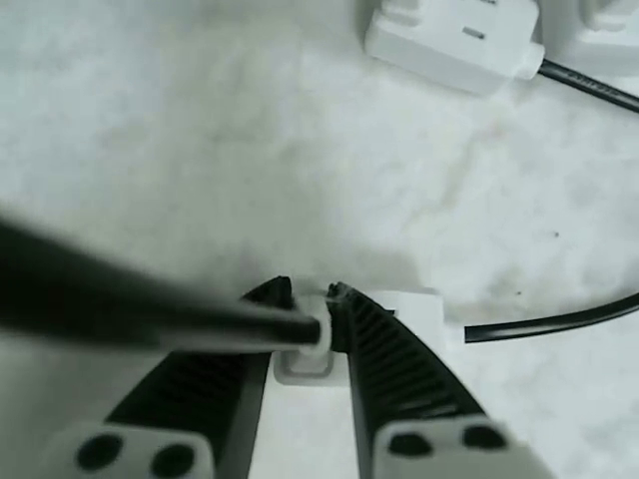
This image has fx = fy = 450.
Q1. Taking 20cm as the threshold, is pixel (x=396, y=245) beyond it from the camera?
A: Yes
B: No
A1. B

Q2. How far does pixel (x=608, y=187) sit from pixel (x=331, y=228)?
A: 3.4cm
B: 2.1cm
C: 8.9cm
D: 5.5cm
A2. C

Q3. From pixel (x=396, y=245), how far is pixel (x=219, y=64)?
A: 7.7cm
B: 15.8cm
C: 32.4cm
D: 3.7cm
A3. A

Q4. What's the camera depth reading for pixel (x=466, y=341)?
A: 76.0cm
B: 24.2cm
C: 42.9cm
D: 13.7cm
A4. D

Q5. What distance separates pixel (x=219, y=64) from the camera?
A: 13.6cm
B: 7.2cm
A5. A

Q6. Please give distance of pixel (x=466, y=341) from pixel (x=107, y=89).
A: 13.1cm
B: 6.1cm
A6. A

